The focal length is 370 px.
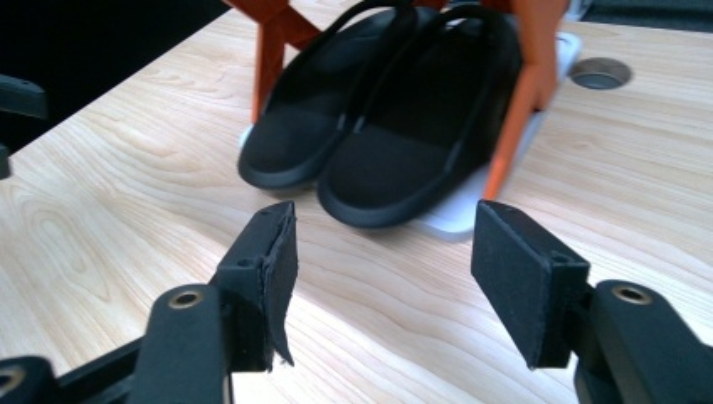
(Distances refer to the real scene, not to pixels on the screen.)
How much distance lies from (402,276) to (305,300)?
0.067 meters

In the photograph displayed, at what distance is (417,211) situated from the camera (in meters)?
0.227

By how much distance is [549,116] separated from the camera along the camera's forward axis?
0.991ft

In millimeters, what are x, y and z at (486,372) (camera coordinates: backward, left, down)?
(-195, -71, 91)

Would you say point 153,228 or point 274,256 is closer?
point 274,256

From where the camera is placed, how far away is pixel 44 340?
0.267 metres

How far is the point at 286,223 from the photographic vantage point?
3.58 inches

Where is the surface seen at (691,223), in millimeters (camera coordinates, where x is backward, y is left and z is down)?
(-223, -208, 12)

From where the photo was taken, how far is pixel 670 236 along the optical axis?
22.1 cm

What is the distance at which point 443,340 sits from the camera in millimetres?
210

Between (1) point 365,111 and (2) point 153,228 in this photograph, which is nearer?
(1) point 365,111

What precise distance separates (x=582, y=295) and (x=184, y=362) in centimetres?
7.1

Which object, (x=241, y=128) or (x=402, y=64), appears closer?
(x=402, y=64)

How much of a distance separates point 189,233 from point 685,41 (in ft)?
1.532

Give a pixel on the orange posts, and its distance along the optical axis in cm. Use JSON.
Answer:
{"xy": [269, 59], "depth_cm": 34.6}

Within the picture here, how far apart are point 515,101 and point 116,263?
1.065 ft

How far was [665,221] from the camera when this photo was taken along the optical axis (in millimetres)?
227

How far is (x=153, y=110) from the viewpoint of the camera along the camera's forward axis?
445mm
